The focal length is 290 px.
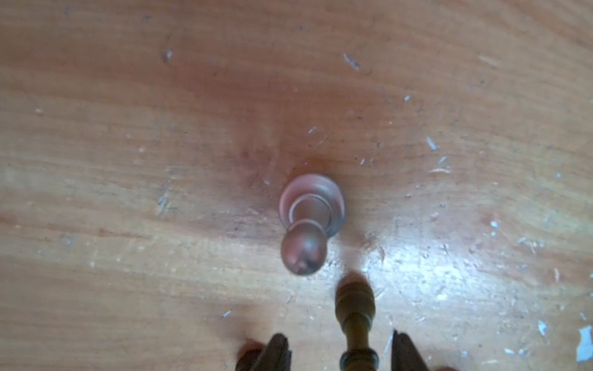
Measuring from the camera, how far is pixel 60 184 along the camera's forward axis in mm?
125

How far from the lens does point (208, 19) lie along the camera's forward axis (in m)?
0.099

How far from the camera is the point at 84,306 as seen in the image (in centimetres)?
14.3

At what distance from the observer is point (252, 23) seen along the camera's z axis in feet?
0.321

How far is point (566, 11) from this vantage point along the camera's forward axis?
0.083 metres

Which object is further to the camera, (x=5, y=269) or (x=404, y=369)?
(x=5, y=269)

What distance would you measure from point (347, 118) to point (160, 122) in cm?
6.7

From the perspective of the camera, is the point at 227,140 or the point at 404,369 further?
the point at 227,140

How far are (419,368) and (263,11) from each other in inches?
4.27

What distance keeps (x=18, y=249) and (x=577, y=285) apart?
23.6 centimetres

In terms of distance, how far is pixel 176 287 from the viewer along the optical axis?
0.135 meters

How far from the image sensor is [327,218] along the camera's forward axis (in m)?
0.098

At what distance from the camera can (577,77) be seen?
0.290ft

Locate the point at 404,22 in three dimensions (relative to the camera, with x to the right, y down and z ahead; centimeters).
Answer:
(3.5, -5.0, 9.1)

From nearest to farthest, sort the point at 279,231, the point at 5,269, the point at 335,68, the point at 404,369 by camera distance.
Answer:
the point at 404,369 → the point at 335,68 → the point at 279,231 → the point at 5,269

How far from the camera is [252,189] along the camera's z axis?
0.116 meters

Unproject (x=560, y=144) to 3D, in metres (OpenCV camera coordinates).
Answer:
(0.097, -0.014, 0.096)

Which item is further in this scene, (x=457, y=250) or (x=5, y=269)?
(x=5, y=269)

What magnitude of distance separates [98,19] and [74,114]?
3.2 centimetres

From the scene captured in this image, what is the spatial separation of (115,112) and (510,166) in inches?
5.72

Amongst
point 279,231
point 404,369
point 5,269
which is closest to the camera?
point 404,369

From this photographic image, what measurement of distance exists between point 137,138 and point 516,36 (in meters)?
0.135

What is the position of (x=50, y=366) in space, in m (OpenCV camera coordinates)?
(-0.115, 0.080, 0.157)
